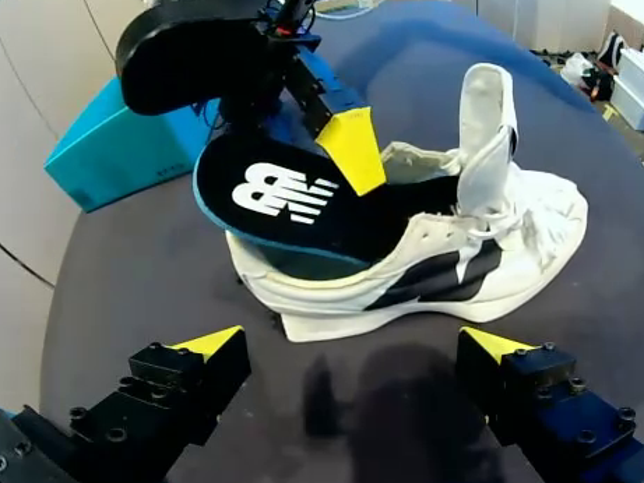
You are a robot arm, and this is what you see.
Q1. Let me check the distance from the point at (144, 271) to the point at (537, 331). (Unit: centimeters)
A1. 42.2 cm

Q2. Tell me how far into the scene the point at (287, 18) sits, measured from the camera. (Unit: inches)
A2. 4.7 in

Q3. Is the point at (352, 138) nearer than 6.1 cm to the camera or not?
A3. No

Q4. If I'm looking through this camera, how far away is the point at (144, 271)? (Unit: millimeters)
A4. 326 mm

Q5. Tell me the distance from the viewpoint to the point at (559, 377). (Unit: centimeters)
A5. 5.1 cm

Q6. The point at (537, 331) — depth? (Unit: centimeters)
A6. 18.5 cm

